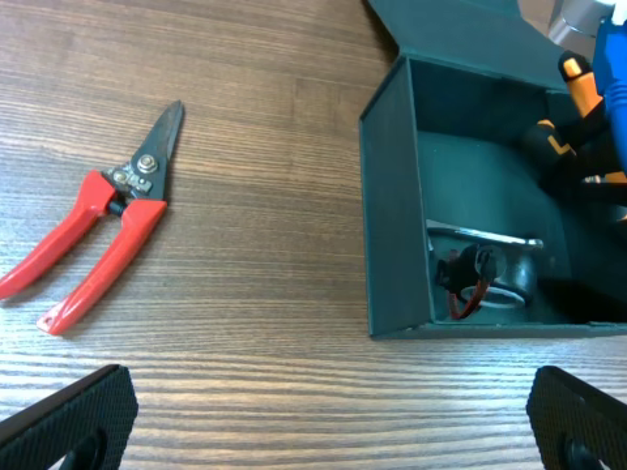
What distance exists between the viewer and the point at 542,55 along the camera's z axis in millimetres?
357

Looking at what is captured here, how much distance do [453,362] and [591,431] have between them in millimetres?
248

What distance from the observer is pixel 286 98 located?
13.32 inches

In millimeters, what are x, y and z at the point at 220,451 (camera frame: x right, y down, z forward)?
(-55, 127, 250)

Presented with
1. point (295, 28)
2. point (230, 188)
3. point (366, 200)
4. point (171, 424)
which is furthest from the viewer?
point (295, 28)

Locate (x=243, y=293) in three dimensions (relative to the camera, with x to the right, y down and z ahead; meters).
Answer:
(-0.046, 0.038, 0.282)

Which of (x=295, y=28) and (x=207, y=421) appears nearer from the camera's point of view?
(x=207, y=421)

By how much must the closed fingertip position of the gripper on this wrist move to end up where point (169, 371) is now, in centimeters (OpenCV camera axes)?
(-9.0, 4.7, 16.1)

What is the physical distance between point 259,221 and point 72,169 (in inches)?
4.84

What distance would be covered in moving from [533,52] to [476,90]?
0.09 m

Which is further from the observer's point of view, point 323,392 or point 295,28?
point 295,28

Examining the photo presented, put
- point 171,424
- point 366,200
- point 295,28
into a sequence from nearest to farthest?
point 171,424
point 366,200
point 295,28

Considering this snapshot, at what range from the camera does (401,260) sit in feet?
0.86

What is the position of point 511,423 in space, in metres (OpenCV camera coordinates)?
(0.146, 0.139, 0.303)

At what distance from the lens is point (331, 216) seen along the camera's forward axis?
31.6cm

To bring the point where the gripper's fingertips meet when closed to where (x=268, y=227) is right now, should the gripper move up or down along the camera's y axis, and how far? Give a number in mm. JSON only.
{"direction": "up", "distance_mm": 39}

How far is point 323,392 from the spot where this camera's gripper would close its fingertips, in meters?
0.19

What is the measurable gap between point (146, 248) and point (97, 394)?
0.668 ft

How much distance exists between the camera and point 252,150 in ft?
1.04

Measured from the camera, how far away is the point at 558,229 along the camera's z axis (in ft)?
1.22

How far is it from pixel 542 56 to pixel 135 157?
0.34 m

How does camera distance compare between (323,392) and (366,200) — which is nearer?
(323,392)

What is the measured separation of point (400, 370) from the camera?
11.56 inches

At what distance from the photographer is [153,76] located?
0.31 m

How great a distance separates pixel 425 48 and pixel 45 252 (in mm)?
270

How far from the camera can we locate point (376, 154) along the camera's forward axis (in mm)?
312

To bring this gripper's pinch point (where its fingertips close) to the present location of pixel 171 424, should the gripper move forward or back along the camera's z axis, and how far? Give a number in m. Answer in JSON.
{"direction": "forward", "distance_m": 0.153}
